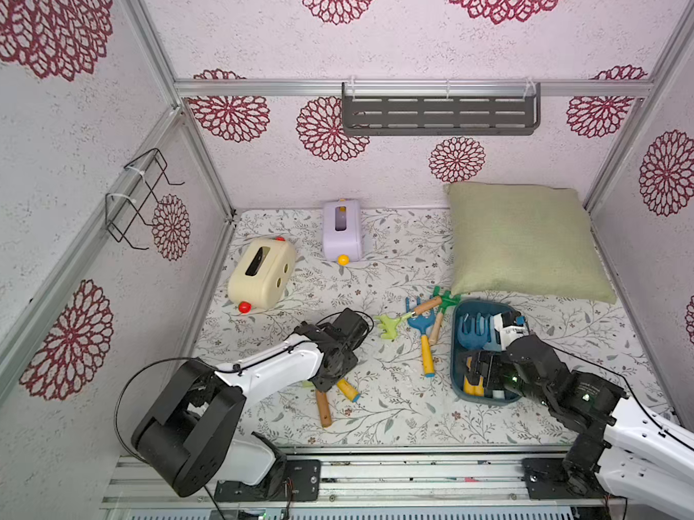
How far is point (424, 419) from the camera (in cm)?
83.6
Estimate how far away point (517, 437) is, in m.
0.812
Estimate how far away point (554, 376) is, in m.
0.590
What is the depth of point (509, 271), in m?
0.957
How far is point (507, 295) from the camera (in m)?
1.041
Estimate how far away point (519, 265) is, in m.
0.955
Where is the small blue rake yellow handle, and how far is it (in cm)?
(424, 322), 98.2 cm
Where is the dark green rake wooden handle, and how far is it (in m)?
(448, 300), 1.018 m
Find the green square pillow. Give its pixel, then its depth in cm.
(516, 240), 99.6 cm
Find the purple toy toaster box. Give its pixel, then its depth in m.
(342, 236), 1.050 m
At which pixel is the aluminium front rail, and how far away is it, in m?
(341, 480), 0.769 m
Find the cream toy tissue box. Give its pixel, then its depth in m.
(261, 270), 0.970 m
